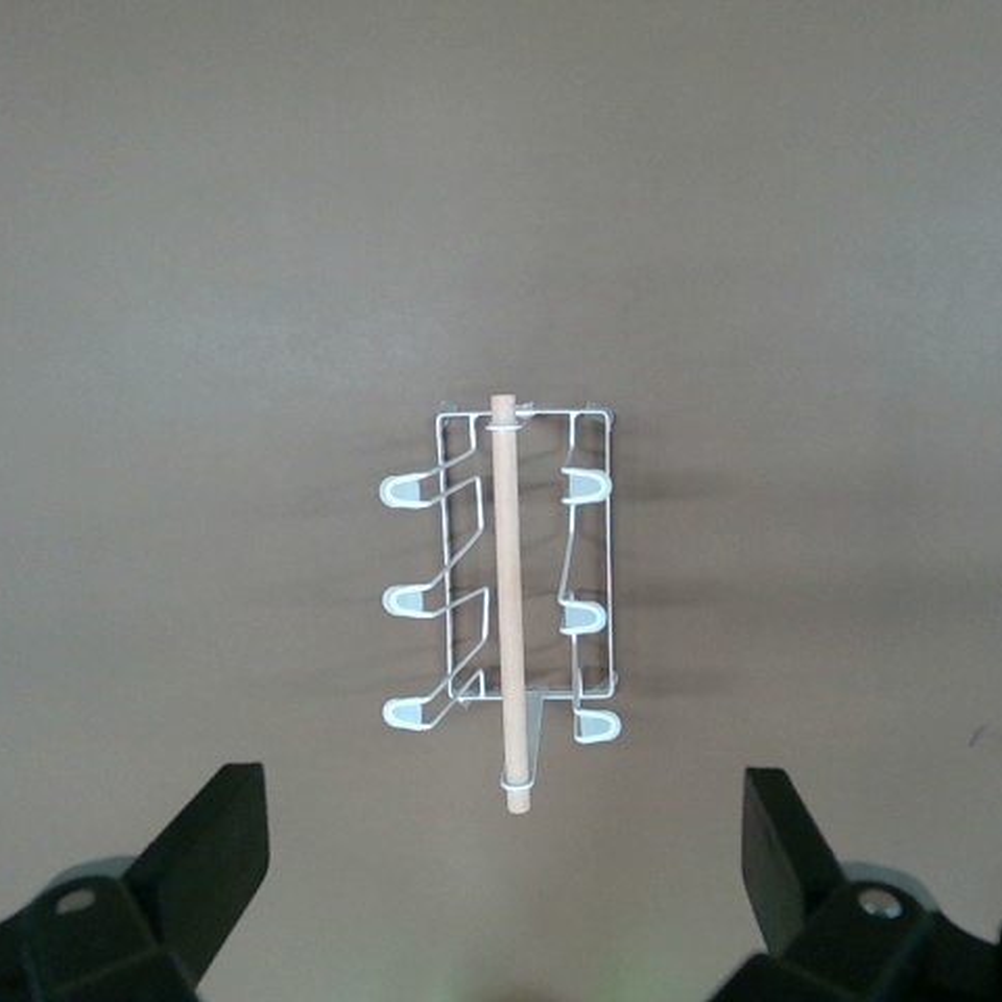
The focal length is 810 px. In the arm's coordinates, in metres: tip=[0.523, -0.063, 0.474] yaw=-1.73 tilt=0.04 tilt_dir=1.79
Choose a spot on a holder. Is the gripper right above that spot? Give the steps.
Holder: at (585, 618)
Spot straight below the gripper: (565, 526)
Gap right in the image: about 0.016 m
Gap up in the image: about -0.036 m
Image right, in the arm's axes = (cos(yaw), sin(yaw)) = (cos(-1.73), sin(-1.73)) = (-0.159, -0.987)
Image up, in the arm's axes = (-sin(yaw), cos(yaw)) = (0.987, -0.159)
Move = gap right * image right + gap up * image up = 0.016 * (-0.159, -0.987) + (-0.036) * (0.987, -0.159) = (-0.038, -0.010) m
New position = tip + move = (0.523, -0.063) + (-0.038, -0.010) = (0.485, -0.073) m
Length of the move = sqrt((-0.038)^2 + (-0.010)^2) = 0.039 m
Lined up (within 0.02 m)? 0.039 >= 0.02, so no
